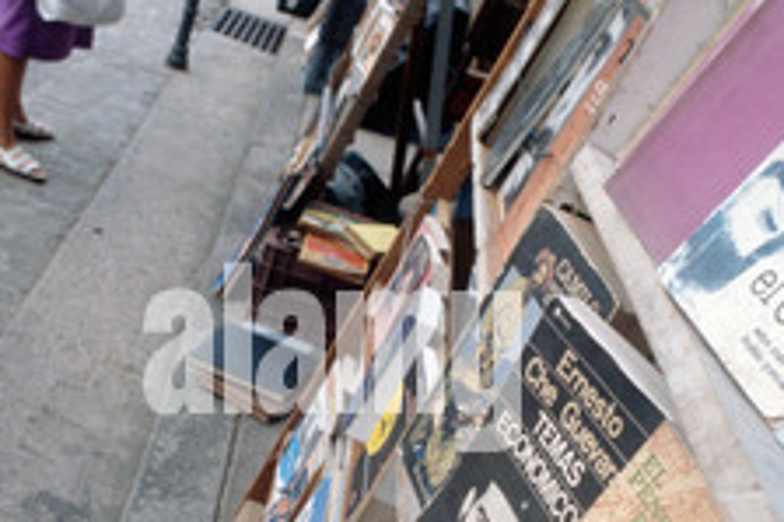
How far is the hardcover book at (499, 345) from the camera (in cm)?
140.7
